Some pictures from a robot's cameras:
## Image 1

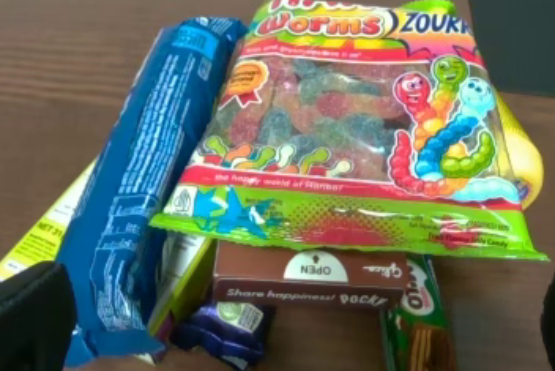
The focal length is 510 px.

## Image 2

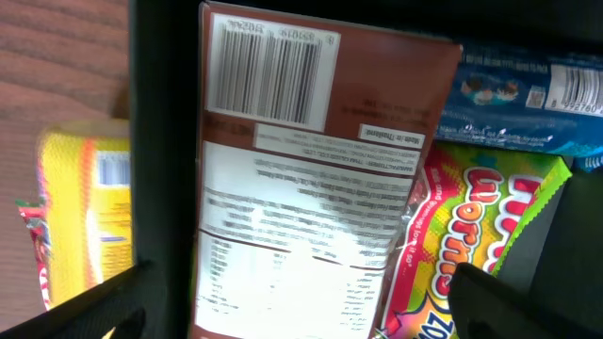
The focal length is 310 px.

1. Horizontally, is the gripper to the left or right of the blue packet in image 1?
Right
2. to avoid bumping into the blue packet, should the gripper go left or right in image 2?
Left
